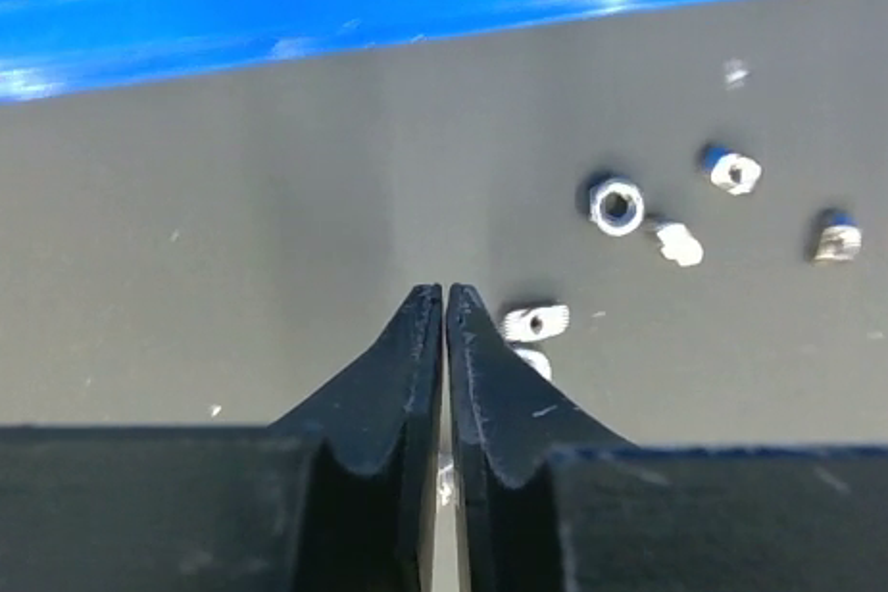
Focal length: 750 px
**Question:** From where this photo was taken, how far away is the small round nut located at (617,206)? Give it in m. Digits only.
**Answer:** 0.19

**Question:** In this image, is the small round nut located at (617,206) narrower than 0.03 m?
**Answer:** Yes

